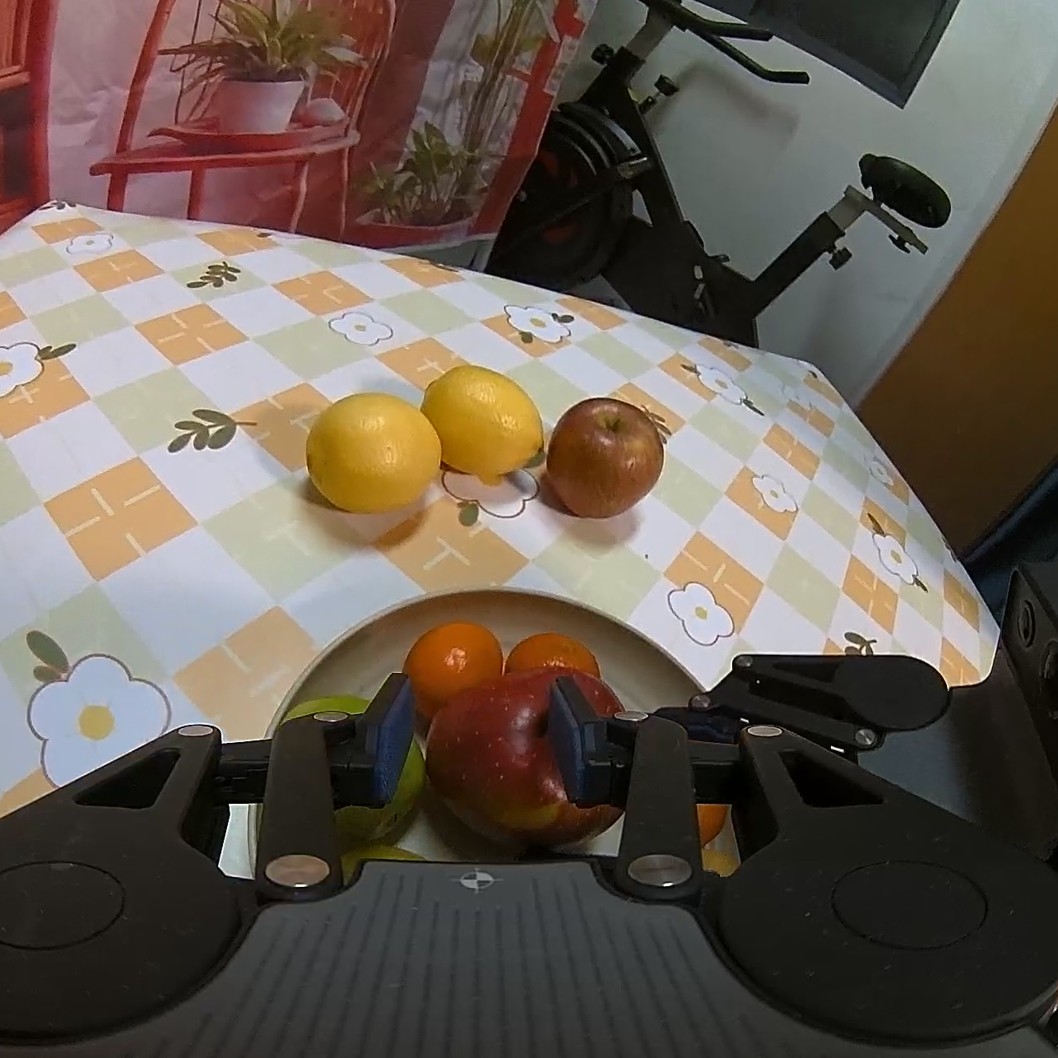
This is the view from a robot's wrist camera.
Looking at the yellow lemon at x=373, y=450, how wide is it?
6.2cm
Can you tell how far the yellow lemon at x=373, y=450 is from the camera?
25.6cm
Distance of the exercise bike from the lens?
130.0cm
So how far away from us is the red apple at x=492, y=766 in this picture?
15.8cm
